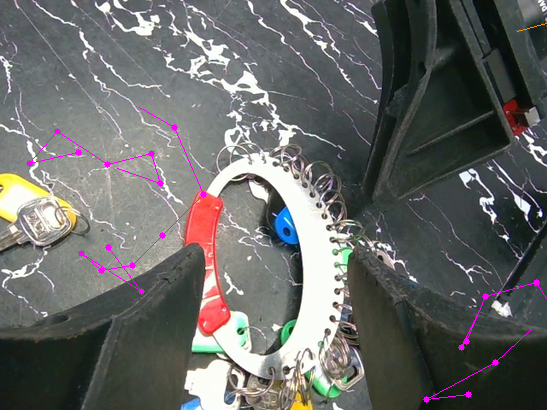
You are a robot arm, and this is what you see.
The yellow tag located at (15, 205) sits 5.6 inches from the gripper's fingertips.
